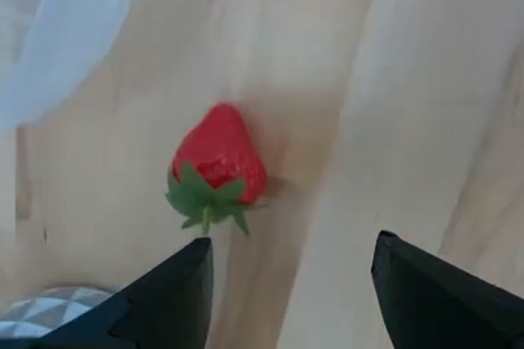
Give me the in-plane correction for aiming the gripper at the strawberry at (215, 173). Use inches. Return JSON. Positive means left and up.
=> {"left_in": 0.8, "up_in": 0.5}
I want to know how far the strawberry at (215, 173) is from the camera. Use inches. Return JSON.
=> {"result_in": 5.0}
